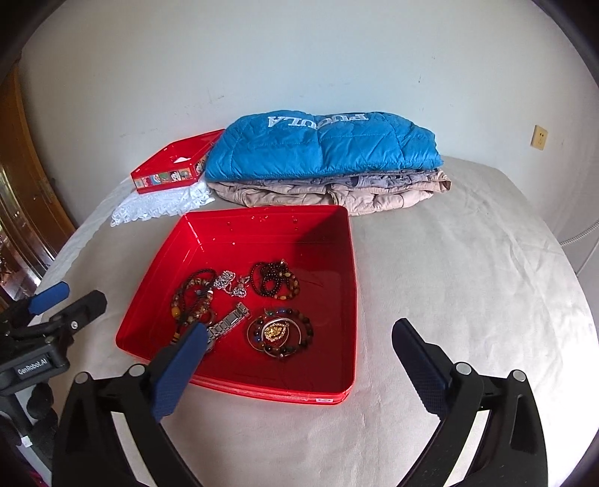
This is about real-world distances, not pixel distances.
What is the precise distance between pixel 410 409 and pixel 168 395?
22.3 centimetres

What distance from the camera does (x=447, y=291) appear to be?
0.264 meters

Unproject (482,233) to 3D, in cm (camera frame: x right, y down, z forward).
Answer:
(34.0, -4.2, 32.8)

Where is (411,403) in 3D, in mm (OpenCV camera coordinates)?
(115, 151, 180)

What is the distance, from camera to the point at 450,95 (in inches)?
17.24

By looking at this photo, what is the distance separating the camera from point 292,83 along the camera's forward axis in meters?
0.510

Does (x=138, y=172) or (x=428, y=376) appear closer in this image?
(x=428, y=376)

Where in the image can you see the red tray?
(348, 285)

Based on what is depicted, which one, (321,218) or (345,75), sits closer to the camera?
(321,218)

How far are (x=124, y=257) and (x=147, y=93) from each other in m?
0.604

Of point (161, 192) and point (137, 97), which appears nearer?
point (161, 192)

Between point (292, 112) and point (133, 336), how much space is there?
0.559 metres

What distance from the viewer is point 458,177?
0.467 m

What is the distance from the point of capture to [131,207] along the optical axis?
473 mm

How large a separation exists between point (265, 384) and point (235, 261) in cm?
18.9

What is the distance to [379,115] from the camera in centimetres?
41.7

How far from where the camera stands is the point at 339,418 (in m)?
0.182

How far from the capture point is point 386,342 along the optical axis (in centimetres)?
23.3
